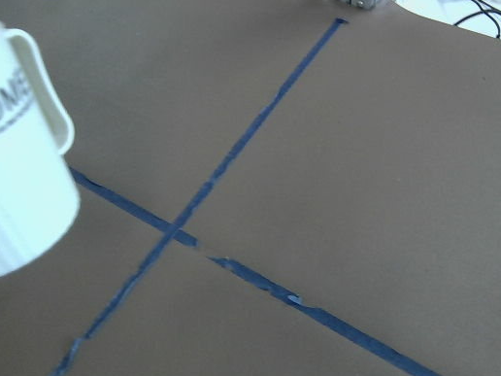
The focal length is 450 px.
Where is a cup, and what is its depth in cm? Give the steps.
Pixel: (5, 185)
Edge pixels: (22, 30), (22, 266)
Span in the image = 266 - 30 = 236 px
Real span: about 11.8 cm
Depth = focal length * real span / span in the image = 450 * 11.8 / 236 = 22.5 cm
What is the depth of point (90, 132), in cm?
46.3
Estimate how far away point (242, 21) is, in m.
0.577
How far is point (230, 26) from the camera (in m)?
0.572
